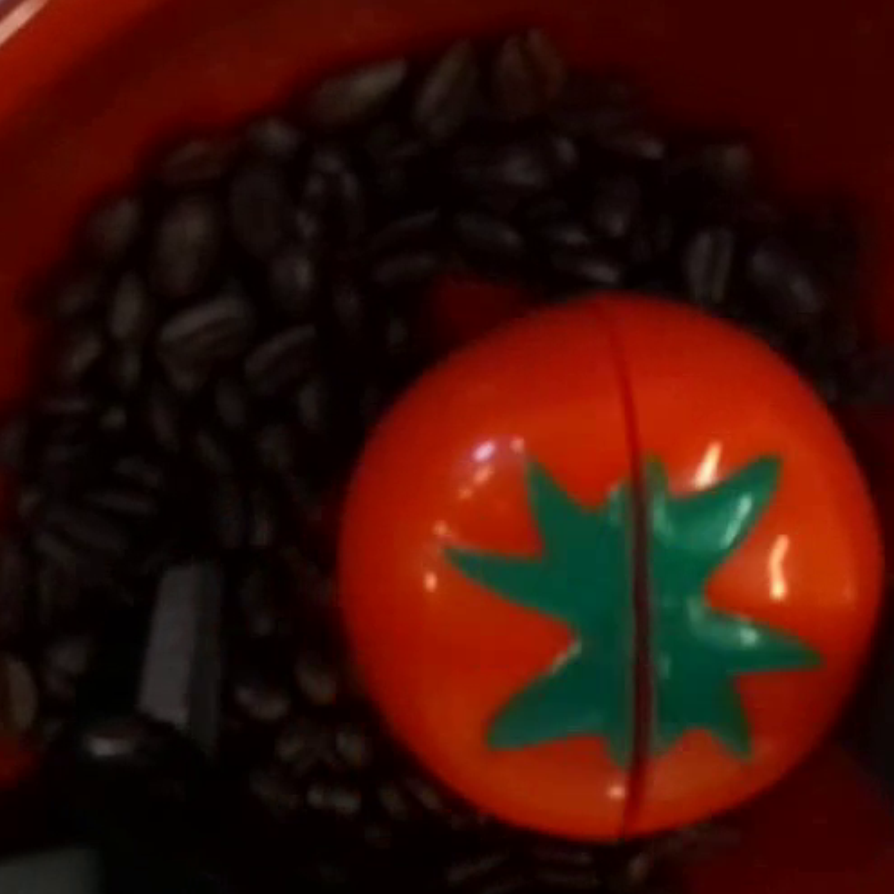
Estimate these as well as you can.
For the glossy orange-red tomato, is its width over 20 mm?
yep

